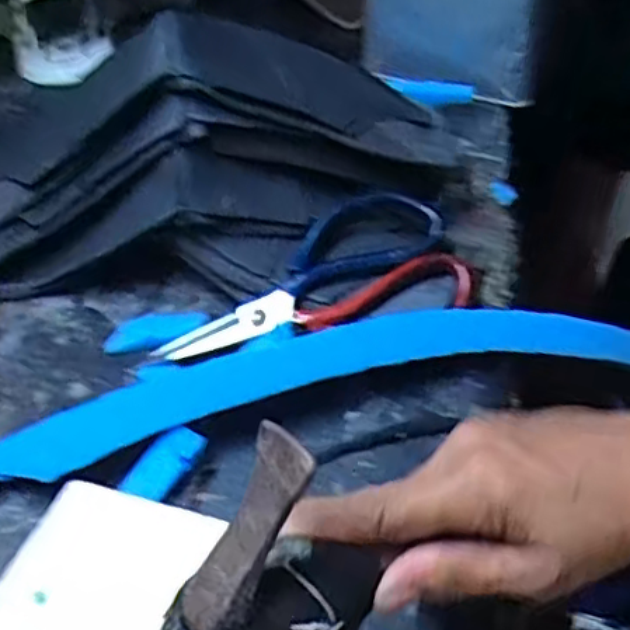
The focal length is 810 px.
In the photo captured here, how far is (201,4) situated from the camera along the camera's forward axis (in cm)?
79.8

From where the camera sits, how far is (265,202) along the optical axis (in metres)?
0.478

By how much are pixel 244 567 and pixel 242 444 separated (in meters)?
0.167

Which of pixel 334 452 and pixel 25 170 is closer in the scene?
pixel 334 452

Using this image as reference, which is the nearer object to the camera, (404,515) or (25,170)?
(404,515)

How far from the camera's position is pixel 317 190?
0.487 metres

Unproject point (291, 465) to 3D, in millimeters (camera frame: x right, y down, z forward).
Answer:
(-7, 45, 245)

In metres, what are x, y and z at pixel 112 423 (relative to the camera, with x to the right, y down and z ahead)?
(-0.098, 0.053, 0.400)

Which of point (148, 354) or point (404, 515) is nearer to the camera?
point (404, 515)

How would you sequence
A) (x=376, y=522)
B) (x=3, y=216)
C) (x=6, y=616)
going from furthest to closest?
(x=3, y=216), (x=6, y=616), (x=376, y=522)

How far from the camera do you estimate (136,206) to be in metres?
0.472

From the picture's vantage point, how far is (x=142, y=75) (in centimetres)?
45.2

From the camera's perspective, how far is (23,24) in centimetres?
72.6

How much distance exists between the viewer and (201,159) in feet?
1.516

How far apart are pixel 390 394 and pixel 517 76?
1.105 ft

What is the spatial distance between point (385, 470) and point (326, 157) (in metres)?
0.189

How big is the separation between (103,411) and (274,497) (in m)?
0.182

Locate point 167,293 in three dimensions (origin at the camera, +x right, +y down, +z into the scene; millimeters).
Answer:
(-92, -13, 507)

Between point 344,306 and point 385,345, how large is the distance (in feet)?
0.160

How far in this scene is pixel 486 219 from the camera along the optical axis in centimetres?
54.9

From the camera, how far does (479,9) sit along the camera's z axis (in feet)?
1.993

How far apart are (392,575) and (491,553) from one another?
1.41 inches

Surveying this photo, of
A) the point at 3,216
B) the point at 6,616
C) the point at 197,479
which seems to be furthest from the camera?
the point at 3,216
